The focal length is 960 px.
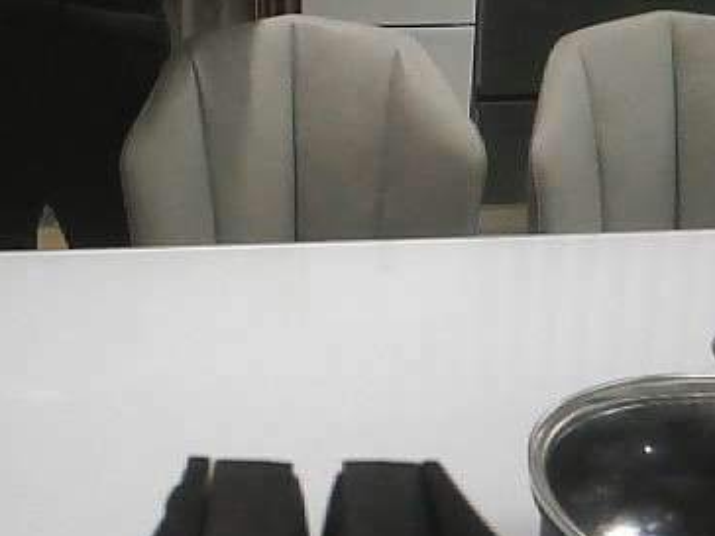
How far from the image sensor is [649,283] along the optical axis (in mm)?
782

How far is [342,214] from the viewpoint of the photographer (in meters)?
1.313

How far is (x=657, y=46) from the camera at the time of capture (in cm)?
133.3

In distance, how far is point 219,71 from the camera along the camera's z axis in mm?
1271

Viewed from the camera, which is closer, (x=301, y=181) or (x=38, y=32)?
(x=38, y=32)

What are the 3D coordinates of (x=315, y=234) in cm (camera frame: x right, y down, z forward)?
(-5.8, -4.6, 132.8)

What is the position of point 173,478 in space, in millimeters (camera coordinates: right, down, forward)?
(-96, 109, 494)

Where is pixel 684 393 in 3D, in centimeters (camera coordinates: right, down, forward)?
(13.1, 5.1, 39.3)

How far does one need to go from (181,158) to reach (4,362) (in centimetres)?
62.6

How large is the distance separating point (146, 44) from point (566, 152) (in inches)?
22.12

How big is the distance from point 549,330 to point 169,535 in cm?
61.7

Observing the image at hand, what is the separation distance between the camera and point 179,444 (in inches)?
20.79

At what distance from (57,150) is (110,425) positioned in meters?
0.816

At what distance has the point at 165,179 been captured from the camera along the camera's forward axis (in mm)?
1204

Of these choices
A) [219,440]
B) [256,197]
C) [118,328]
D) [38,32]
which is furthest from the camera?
[256,197]

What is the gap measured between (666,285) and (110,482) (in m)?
0.480

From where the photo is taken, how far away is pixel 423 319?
2.325 feet

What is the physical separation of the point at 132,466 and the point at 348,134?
850 millimetres

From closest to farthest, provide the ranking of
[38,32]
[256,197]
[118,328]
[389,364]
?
[389,364], [118,328], [38,32], [256,197]

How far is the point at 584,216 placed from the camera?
1271mm

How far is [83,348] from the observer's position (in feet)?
2.149

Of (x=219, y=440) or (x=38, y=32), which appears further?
(x=38, y=32)
